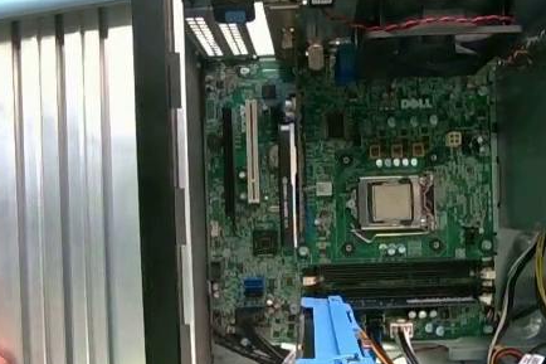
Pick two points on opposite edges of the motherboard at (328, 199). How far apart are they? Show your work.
Real size ≈ 24.4 cm
Edges: (208, 201), (494, 197)
Apparent size = √((494 − 208)² + (201 − 197)²) = 286 px
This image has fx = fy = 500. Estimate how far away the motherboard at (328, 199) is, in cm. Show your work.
Depth = focal length × real size / apparent size = 500 × 24.4 / 286 = 42.7 cm
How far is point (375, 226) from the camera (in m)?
0.42
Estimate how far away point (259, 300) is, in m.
0.43
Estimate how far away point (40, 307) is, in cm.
45.0
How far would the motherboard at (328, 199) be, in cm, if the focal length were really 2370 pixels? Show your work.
Depth = focal length × real size / apparent size = 2370 × 24.4 / 286 = 202.2 cm
